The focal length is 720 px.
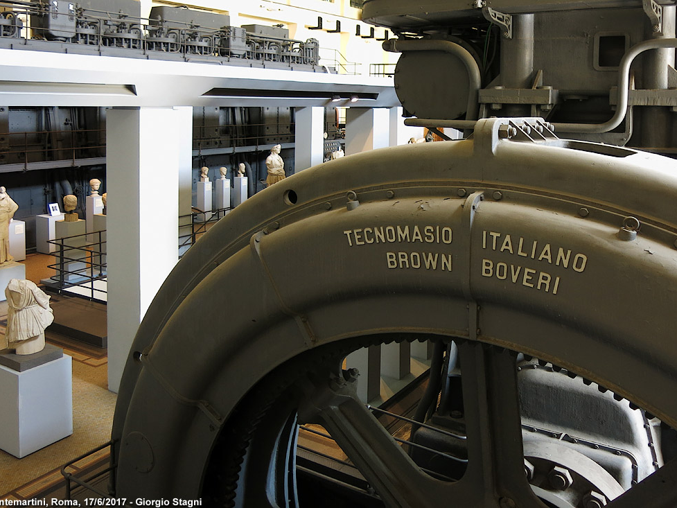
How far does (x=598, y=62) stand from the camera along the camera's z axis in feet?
12.4

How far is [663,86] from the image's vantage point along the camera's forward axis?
3.70m

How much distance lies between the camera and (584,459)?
2849 millimetres

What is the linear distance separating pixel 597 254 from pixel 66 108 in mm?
15693

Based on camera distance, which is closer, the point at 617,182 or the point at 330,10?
the point at 617,182

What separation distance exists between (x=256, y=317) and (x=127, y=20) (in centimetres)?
1183

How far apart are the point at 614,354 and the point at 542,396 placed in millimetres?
1591

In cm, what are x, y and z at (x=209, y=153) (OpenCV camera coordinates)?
(-342, -267, 1917)

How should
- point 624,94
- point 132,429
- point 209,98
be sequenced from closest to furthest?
point 132,429 → point 624,94 → point 209,98

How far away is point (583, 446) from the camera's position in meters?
3.00

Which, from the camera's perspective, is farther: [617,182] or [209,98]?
[209,98]

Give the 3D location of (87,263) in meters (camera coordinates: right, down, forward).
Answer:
(-4.07, 0.15, 11.67)

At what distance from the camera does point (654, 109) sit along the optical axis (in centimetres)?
379

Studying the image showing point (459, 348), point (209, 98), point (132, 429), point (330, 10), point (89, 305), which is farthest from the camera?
point (330, 10)

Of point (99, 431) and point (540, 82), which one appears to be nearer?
point (540, 82)

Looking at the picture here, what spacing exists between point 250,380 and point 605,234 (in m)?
1.24

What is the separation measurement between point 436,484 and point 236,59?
504 inches

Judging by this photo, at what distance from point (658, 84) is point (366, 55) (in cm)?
2693

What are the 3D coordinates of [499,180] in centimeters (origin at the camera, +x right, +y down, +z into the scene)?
(44, -20, 198)

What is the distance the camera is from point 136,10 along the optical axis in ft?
46.1

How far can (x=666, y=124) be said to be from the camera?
12.4 ft

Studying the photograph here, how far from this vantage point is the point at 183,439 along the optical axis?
2.64 m

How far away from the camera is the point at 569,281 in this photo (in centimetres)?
178
